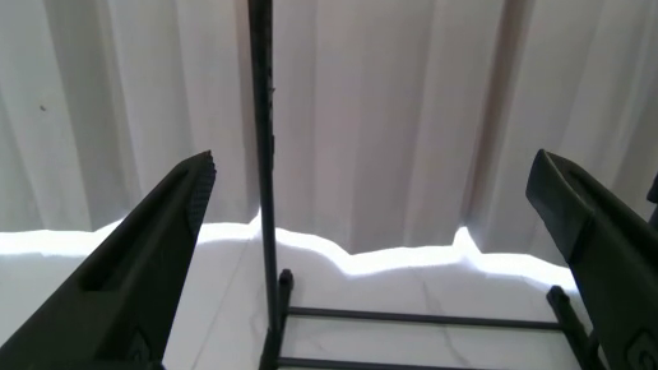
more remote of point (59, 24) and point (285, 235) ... point (285, 235)
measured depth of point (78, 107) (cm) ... 108
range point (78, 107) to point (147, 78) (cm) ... 20
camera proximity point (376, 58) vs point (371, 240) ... point (376, 58)
